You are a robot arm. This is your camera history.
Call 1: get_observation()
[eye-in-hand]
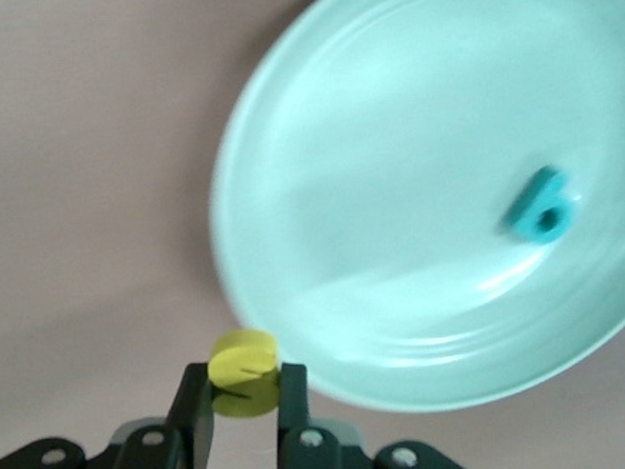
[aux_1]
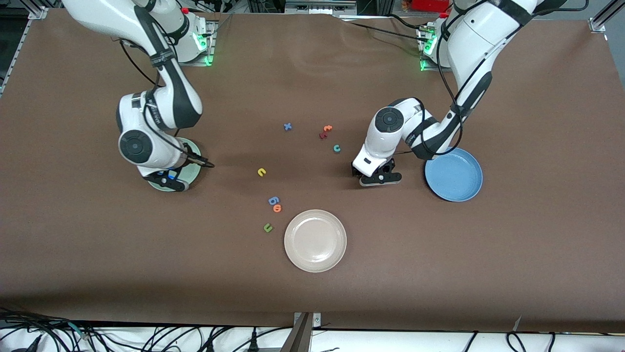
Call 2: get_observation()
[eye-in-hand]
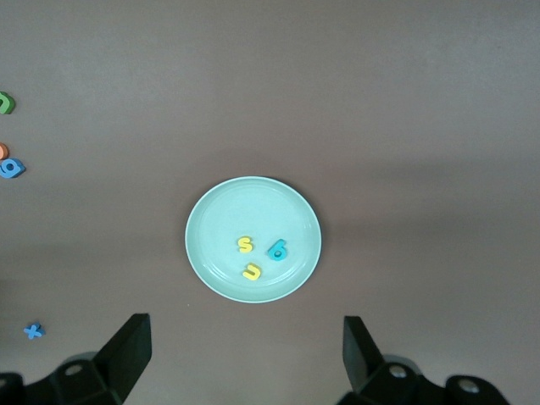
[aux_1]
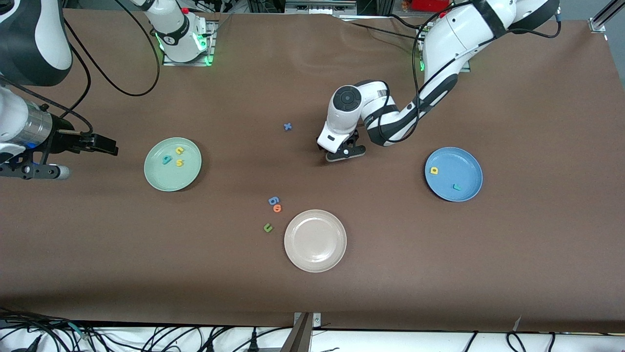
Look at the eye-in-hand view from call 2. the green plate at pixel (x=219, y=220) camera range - 48.8 cm
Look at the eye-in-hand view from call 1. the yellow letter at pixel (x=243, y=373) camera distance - 14.7 cm
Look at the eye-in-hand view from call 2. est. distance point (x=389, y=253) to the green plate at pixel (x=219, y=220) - 26.5 cm
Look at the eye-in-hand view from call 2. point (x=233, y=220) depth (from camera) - 48.9 cm
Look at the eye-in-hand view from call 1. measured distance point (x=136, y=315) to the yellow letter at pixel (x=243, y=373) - 10.9 cm
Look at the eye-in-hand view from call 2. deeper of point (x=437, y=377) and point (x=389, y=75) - Point (x=437, y=377)
